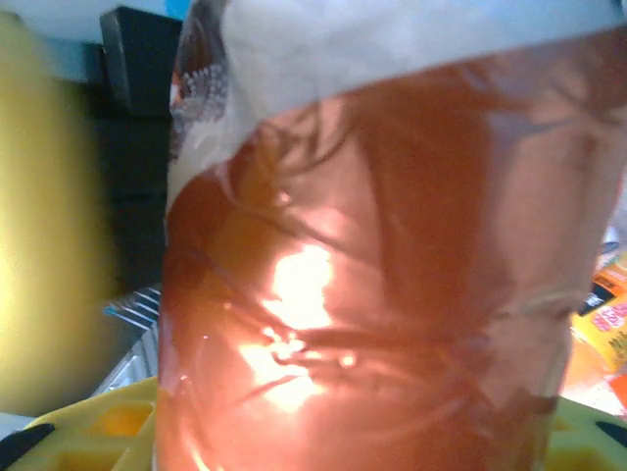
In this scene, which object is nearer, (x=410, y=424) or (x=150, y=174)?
(x=410, y=424)

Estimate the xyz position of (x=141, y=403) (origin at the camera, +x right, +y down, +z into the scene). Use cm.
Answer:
(-3.1, 2.9, 6.8)

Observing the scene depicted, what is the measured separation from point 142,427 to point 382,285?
4.6cm

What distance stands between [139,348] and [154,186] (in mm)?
720

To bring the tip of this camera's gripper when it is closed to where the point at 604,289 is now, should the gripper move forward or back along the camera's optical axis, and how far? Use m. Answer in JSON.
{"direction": "forward", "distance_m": 0.177}

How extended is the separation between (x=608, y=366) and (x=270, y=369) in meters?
0.31

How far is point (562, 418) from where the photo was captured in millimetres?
63

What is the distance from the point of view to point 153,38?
0.09 meters

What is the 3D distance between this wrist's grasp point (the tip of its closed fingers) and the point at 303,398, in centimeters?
4.7

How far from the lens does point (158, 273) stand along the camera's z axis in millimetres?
105

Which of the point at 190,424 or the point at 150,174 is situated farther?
the point at 150,174

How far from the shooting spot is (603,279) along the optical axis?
276 millimetres

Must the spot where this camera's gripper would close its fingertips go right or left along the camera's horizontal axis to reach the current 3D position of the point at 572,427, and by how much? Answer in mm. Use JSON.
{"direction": "right", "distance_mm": 40}

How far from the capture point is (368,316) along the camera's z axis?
0.05m

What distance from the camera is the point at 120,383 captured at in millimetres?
697

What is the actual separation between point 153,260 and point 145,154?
2.8 cm

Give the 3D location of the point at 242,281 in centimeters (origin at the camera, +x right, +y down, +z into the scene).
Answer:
(-1.0, 0.6, 5.2)

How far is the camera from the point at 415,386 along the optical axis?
0.05 metres

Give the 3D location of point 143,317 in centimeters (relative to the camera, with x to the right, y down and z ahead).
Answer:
(-32.5, 14.8, 72.3)

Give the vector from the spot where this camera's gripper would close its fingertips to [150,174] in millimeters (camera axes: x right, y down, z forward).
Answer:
(-44, -51, 6)

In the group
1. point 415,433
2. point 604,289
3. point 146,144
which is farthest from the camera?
point 604,289

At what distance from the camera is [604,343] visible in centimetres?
25.8

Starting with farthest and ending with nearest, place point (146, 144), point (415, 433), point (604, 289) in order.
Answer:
1. point (604, 289)
2. point (146, 144)
3. point (415, 433)

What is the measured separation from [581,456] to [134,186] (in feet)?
0.34

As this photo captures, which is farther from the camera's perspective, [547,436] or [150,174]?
[150,174]

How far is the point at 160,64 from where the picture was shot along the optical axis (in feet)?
0.31

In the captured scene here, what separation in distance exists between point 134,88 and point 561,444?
11.0 cm
